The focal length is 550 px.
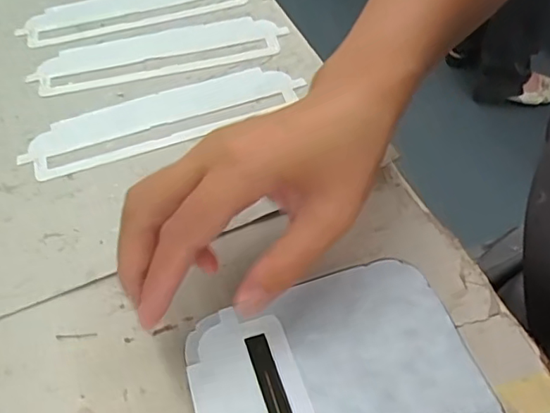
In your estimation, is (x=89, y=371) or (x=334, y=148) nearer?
(x=334, y=148)

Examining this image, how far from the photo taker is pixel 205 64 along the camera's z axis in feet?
1.312

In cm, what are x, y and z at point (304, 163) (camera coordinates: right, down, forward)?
(1.2, -1.8, 23.2)

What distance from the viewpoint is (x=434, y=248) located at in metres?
0.297

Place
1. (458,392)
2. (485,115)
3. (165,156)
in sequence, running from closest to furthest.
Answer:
(458,392)
(165,156)
(485,115)

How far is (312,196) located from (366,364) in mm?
90

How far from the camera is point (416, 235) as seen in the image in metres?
0.303

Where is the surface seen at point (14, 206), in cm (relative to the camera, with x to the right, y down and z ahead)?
(-15.8, 0.0, 32.8)

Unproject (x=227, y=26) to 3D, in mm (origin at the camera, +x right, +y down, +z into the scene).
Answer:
(-37, -138, 426)

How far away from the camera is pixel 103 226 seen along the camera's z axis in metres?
0.317

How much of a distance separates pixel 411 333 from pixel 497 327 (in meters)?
0.041

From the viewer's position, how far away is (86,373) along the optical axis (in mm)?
266

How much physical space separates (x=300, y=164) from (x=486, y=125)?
126.2cm

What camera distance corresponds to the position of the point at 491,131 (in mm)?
1383

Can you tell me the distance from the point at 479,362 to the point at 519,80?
1.223m

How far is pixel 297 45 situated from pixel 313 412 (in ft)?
0.865

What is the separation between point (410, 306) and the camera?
27.8 centimetres

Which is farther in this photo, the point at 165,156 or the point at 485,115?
the point at 485,115

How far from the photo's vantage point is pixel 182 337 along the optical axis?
27.4 centimetres

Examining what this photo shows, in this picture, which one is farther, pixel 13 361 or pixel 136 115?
pixel 136 115

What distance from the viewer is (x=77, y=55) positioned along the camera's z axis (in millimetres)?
414

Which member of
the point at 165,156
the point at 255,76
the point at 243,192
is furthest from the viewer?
the point at 255,76

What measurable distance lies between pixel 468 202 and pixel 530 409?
1.285 m
